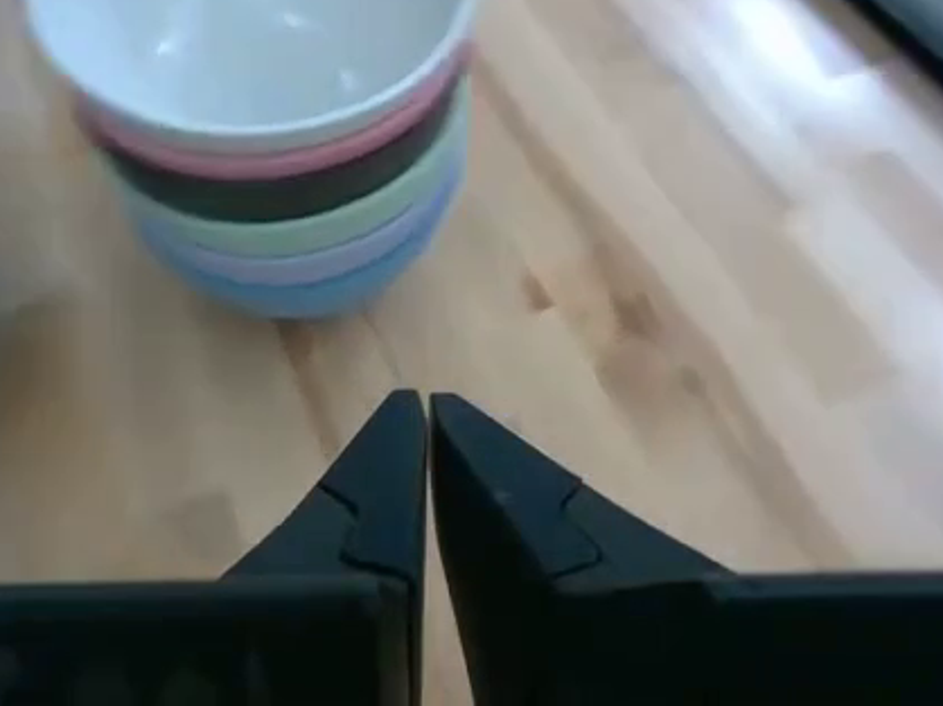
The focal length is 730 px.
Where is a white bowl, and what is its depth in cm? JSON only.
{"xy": [249, 16], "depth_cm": 29.2}
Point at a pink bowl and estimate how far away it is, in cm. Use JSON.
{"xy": [303, 161], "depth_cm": 22.7}
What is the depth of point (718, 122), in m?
0.414
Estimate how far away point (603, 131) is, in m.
0.414
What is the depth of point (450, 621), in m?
0.293
